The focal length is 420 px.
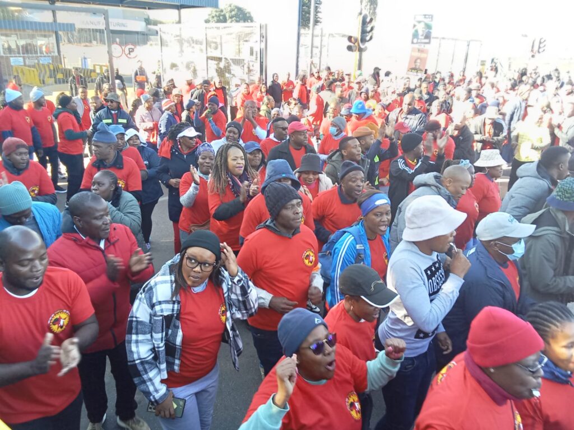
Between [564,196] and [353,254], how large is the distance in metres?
1.67

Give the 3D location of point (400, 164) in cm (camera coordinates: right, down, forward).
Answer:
(147, -65, 546)

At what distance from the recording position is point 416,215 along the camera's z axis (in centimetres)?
264

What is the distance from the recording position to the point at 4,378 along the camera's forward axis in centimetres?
210

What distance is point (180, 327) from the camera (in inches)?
96.2

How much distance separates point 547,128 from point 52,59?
12.5 meters

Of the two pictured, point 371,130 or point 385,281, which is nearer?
point 385,281

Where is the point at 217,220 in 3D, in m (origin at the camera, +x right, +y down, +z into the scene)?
(-0.69, 0.05, 4.22)

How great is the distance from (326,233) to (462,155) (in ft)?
13.1

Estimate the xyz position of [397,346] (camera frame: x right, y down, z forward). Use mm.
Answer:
(602, 722, 2299)

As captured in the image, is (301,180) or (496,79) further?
(496,79)

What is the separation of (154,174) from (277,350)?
348 centimetres

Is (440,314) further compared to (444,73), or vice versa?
(444,73)

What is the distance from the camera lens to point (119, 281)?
2.97m

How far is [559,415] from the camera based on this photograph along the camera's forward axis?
81.6 inches

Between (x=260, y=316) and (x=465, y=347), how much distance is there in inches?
59.2

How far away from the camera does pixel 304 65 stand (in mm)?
20156

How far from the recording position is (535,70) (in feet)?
90.4

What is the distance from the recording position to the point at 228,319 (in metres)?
2.68

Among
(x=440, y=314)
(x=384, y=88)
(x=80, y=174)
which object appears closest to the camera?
(x=440, y=314)

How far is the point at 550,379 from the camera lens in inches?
83.2

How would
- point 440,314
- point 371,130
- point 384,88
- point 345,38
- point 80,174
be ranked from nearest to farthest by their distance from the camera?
point 440,314
point 371,130
point 80,174
point 384,88
point 345,38

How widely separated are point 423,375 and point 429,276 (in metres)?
0.73
